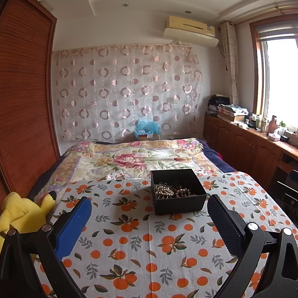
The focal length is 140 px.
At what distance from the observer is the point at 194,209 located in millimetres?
334

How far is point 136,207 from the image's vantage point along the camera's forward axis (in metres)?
0.36

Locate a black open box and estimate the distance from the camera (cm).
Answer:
[179,192], 37.8 cm

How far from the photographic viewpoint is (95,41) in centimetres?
160.8

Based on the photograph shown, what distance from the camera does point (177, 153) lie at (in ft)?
4.45

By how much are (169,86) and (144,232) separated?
2122 millimetres

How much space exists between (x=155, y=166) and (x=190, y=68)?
1.75 m

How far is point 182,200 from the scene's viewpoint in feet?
1.03

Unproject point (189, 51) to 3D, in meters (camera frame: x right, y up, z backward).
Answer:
(0.641, 1.561, -1.845)

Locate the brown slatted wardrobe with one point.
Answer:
[19,102]

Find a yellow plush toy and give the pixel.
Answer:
(19, 219)

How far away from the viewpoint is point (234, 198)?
1.211 ft

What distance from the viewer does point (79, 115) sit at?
6.478ft

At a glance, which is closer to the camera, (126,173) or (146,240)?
(146,240)

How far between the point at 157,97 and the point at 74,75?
1325mm

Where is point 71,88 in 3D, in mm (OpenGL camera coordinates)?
(-1152, 922, -1795)

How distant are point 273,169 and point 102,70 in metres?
2.44

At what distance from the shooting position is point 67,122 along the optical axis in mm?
1971

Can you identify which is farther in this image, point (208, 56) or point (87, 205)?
point (208, 56)

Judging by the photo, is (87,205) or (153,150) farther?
(153,150)

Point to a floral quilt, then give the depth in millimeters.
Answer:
(138, 159), 1248 millimeters

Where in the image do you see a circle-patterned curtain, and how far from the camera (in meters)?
(127,95), 2.010 meters

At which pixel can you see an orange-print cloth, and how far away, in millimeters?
(150,242), 257 millimeters
